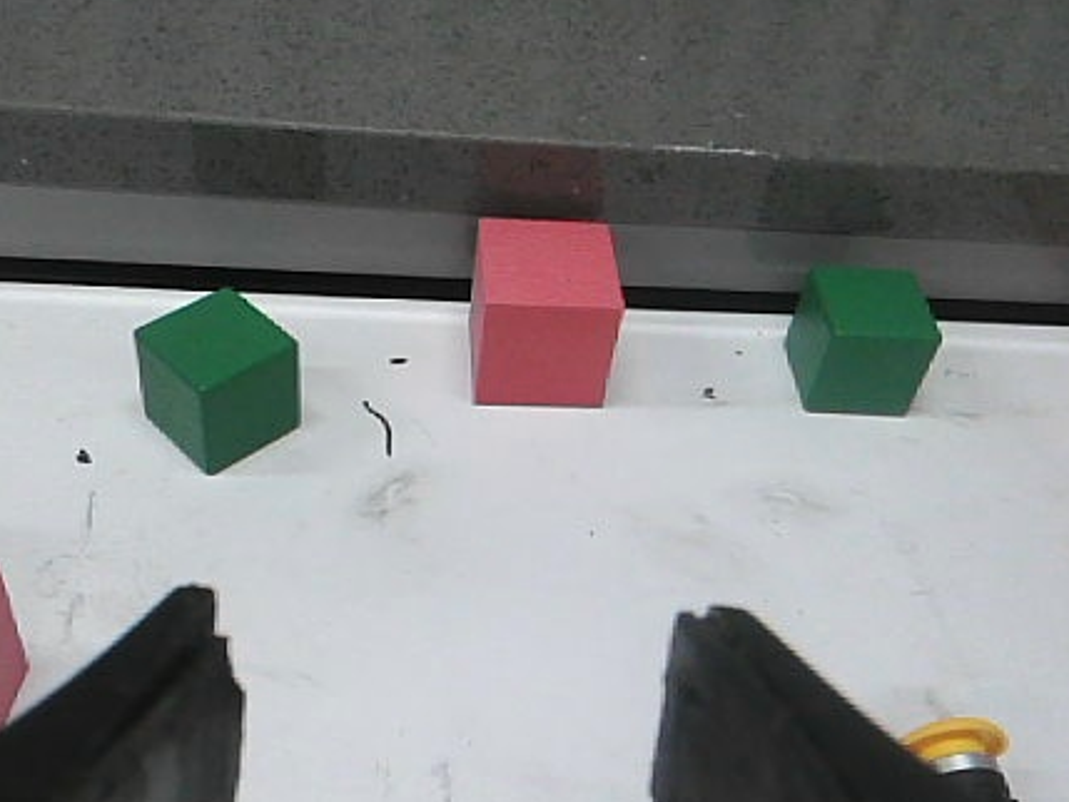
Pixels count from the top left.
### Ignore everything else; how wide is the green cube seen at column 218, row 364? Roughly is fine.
About 69 mm, judging by the image.

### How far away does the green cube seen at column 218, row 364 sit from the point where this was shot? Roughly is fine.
The camera is 482 mm from the green cube seen at column 218, row 364.

